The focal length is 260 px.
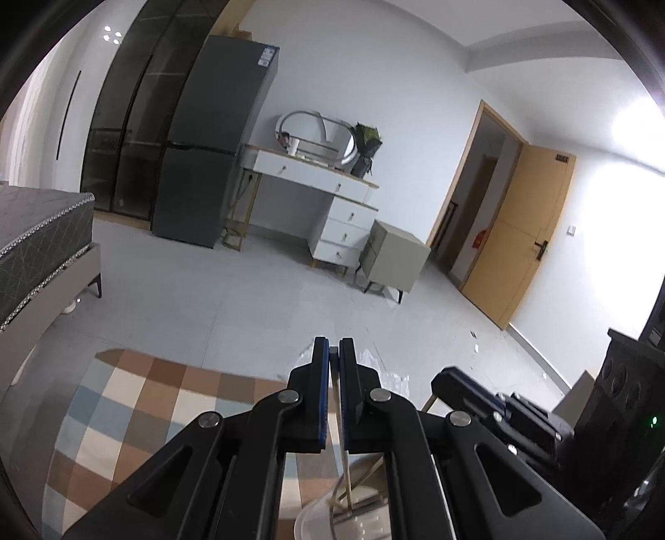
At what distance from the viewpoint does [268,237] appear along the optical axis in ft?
6.903

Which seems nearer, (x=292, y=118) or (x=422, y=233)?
(x=292, y=118)

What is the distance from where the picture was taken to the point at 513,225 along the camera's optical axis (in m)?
2.215

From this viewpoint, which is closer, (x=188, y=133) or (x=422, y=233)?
(x=188, y=133)

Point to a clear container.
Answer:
(310, 521)

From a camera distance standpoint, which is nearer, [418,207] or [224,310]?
[224,310]

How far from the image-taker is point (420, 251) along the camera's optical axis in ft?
5.523

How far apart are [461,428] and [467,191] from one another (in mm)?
4533

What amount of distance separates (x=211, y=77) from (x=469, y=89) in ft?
7.498

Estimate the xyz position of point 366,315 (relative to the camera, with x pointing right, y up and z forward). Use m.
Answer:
(0.213, -0.196, 1.542)

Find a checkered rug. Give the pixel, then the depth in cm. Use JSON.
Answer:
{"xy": [137, 399], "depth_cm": 27.2}

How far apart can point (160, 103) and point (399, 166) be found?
6.331 ft

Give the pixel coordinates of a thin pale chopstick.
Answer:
(342, 440)

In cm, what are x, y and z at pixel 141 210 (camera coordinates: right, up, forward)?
(-133.2, 51.3, 138.2)

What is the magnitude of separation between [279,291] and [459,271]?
2.601 m

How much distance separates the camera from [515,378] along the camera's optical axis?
1.430m

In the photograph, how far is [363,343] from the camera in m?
1.263

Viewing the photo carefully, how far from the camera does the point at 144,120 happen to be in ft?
3.530

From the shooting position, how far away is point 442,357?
1382 mm

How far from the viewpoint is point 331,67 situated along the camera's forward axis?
1.496 metres
